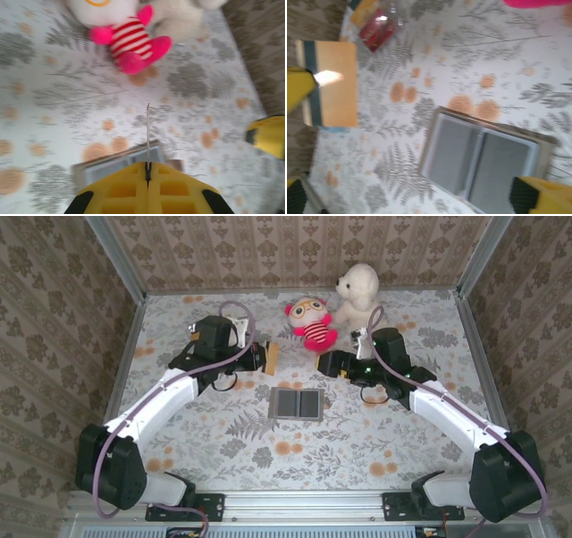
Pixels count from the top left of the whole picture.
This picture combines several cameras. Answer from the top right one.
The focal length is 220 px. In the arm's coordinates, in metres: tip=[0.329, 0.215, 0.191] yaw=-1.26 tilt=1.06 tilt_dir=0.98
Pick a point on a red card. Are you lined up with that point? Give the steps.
Red card: at (376, 28)
Spot straight below the gripper: (544, 178)
Offset right in the picture: about -0.239 m
Offset up in the picture: about 0.293 m
Picture right, in the arm's axes = (cos(yaw), sin(yaw)) = (cos(-1.26), sin(-1.26)) = (0.306, -0.952)
Picture up, in the arm's axes = (-sin(yaw), cos(yaw)) = (0.952, 0.306)
Move = offset right * picture right + offset up * picture up = -0.239 * (0.306, -0.952) + 0.293 * (0.952, 0.306) = (0.206, 0.317) m
Target = tip + move = (0.329, 0.215) + (0.206, 0.317) = (0.535, 0.532) m
Length of the move = sqrt(0.206^2 + 0.317^2) = 0.378 m
Lined up (within 0.02 m)? 0.378 >= 0.02, so no
